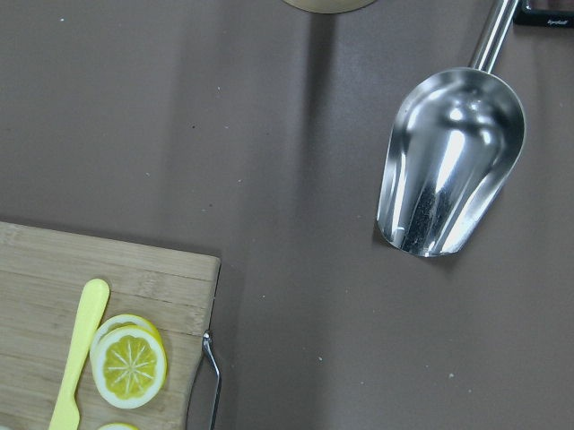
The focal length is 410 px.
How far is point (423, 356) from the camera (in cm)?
33.3
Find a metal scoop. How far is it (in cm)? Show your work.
Position in the image: (448, 160)
Edge pixels: (406, 98), (520, 155)
Size in the image = √((520 − 406)² + (155 − 98)²) = 127 px
True size ≈ 9.6 cm
Depth = focal length × true size ÷ size in the image = 410 × 9.6 ÷ 127 = 31.0 cm
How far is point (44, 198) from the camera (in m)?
0.386
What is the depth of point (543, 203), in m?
0.344
